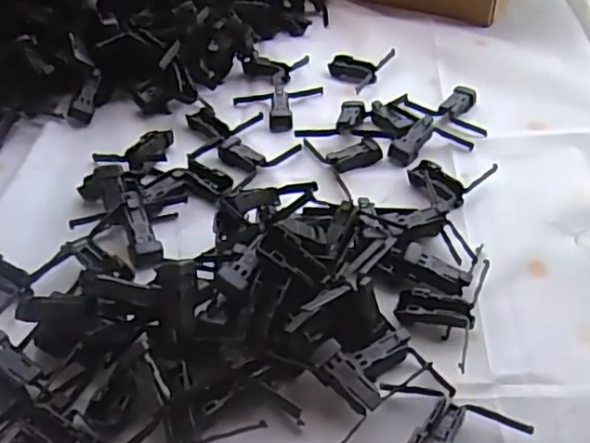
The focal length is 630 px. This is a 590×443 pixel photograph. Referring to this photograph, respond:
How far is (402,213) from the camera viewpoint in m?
0.446

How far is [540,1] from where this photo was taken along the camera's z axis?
72.3 centimetres

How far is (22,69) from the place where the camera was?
1.892 feet

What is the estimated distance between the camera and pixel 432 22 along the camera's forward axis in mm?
674

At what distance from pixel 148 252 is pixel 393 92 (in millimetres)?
283

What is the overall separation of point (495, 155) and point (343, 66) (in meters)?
0.187

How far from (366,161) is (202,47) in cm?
21.2

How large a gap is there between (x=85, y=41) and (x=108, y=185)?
18.5cm

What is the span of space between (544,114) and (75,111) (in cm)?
41.0

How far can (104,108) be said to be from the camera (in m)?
0.588

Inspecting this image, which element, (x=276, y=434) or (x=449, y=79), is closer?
(x=276, y=434)

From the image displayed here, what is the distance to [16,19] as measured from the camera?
0.585m

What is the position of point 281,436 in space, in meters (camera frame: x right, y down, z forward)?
(-0.008, 0.117, 0.348)

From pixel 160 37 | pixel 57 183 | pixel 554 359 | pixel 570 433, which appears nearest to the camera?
pixel 570 433

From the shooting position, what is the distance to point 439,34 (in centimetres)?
65.0

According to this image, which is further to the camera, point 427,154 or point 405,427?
point 427,154

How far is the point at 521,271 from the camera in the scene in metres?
0.424

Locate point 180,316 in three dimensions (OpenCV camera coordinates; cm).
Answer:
(-6.5, 5.4, 36.6)

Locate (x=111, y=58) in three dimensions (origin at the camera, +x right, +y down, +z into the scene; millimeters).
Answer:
(-167, -149, 587)

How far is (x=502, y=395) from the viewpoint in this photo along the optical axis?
0.359m

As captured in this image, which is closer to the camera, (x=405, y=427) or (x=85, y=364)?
(x=405, y=427)

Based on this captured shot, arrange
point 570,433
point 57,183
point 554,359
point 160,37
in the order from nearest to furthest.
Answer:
point 570,433 < point 554,359 < point 57,183 < point 160,37

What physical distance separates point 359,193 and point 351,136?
2.48 inches
